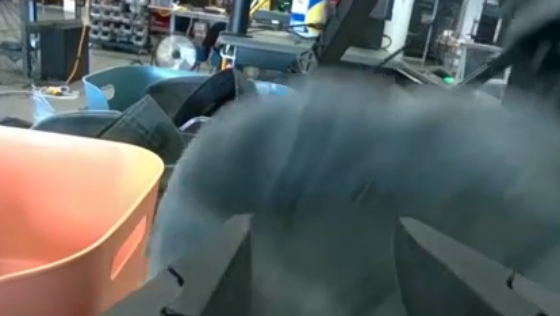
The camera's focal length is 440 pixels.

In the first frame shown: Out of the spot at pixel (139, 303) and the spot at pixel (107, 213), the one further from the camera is the spot at pixel (107, 213).
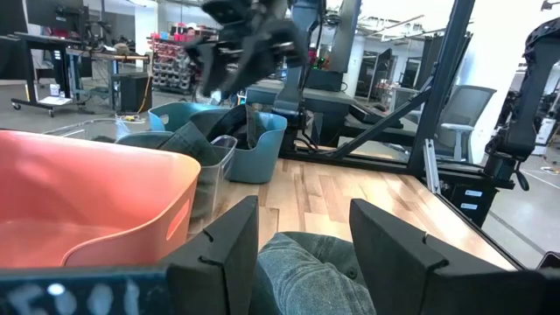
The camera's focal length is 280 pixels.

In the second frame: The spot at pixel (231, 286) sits 7 cm from the camera.
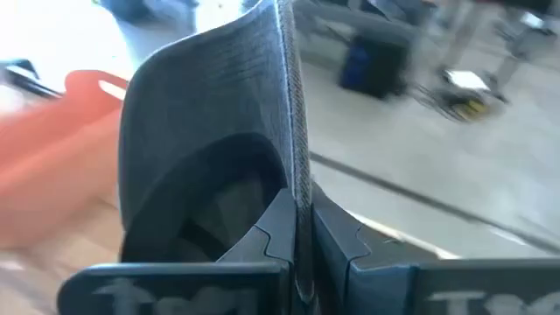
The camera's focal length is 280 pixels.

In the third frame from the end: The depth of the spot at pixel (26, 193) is 33 cm.
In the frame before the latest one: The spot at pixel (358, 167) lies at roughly 72 cm from the camera.
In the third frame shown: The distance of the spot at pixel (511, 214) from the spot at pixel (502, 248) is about 33 cm.
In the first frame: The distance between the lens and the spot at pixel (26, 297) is 18 cm.
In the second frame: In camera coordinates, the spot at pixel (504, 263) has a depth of 41 cm.
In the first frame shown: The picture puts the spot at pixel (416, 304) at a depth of 9 cm.
